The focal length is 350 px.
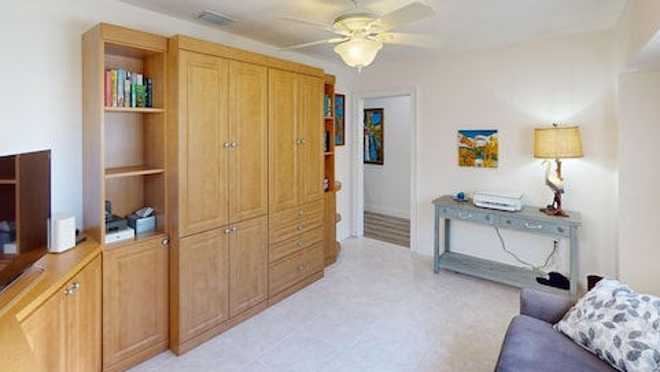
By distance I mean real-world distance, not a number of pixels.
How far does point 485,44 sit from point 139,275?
11.8ft

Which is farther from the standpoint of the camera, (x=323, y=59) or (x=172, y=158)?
(x=323, y=59)

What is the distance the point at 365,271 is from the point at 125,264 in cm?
235

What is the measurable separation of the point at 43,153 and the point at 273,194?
5.11ft

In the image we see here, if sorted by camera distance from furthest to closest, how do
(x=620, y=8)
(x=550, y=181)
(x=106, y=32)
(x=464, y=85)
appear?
(x=464, y=85) > (x=550, y=181) > (x=620, y=8) > (x=106, y=32)

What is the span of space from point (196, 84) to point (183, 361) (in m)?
1.80

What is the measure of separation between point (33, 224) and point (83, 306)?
486 mm

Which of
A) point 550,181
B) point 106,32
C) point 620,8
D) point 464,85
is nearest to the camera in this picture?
point 106,32

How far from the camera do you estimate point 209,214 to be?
2512 mm

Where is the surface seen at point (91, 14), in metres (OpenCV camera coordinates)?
(-1.58, -1.14, 2.30)

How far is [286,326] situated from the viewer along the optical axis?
2.75m

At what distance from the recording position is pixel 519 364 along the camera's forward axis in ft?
5.24

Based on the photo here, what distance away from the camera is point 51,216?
78.9 inches

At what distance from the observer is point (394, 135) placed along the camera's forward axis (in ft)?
20.7

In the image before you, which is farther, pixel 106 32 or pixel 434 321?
pixel 434 321

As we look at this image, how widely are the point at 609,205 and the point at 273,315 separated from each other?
10.1 feet

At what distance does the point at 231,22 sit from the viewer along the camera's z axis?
112 inches

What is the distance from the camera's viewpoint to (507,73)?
3.55 m

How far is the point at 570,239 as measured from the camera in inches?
121

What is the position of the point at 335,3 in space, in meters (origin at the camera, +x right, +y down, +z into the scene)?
(0.04, -1.27, 2.39)

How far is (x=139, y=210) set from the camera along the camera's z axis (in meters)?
2.52

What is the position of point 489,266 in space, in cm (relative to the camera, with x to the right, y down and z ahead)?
(160, 81, 360)

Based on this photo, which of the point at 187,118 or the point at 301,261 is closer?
the point at 187,118
